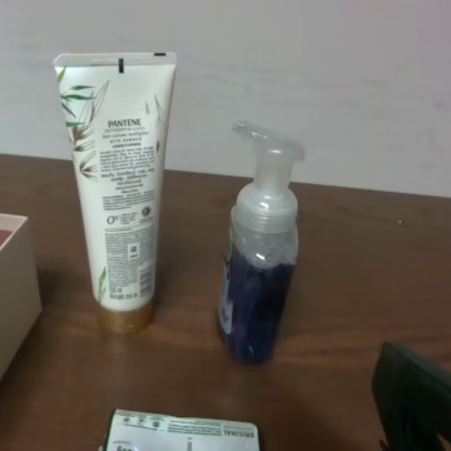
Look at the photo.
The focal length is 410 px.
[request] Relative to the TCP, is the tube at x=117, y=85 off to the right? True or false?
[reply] false
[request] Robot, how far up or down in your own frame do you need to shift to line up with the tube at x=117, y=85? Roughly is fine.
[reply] 5 cm up in the tool frame.
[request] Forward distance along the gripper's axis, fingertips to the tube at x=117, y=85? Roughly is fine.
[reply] 18 cm from the fingertips.
